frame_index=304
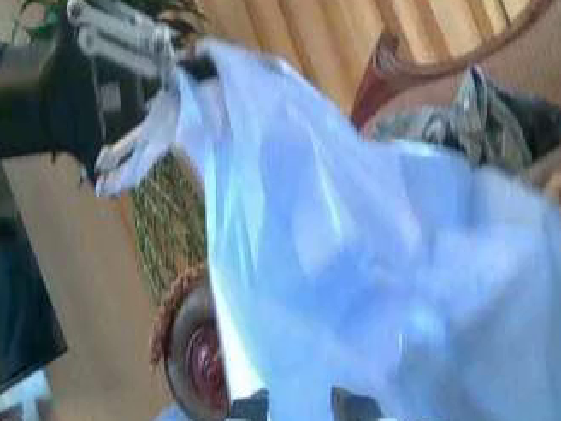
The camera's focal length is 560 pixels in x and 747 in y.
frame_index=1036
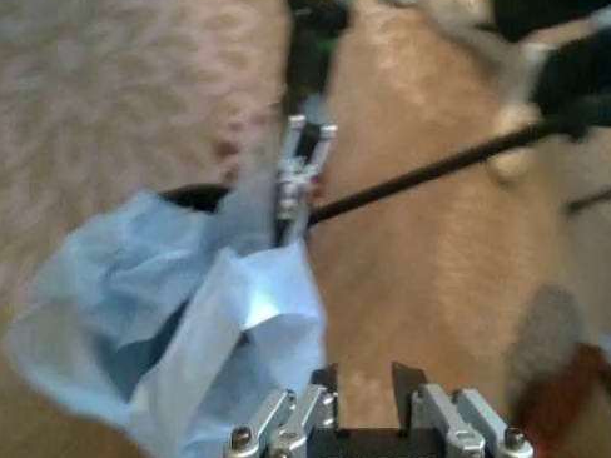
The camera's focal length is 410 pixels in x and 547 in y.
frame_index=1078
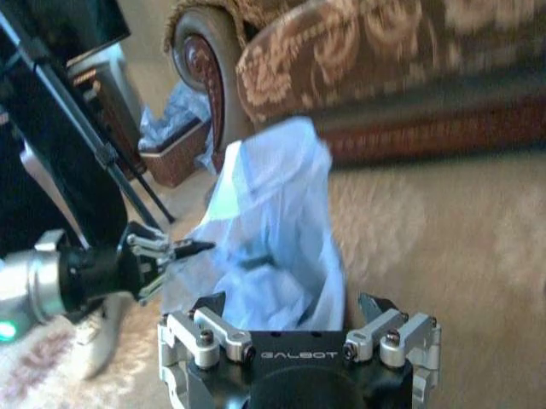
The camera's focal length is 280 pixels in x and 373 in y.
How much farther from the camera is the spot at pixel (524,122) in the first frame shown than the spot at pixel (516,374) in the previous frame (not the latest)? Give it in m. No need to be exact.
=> 0.3m
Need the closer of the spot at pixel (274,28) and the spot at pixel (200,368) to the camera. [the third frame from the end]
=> the spot at pixel (200,368)
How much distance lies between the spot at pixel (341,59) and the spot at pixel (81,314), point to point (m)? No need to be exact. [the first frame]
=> 1.5m
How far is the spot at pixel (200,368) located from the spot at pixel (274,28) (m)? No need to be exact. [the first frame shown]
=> 1.7m
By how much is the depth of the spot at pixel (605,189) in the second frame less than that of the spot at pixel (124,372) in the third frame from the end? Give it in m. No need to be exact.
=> 1.6m
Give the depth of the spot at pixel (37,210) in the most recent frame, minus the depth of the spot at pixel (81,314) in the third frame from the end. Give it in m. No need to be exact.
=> -1.9m
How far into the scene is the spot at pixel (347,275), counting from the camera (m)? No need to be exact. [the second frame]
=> 0.8m
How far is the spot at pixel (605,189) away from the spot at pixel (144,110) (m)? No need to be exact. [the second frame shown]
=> 1.2m
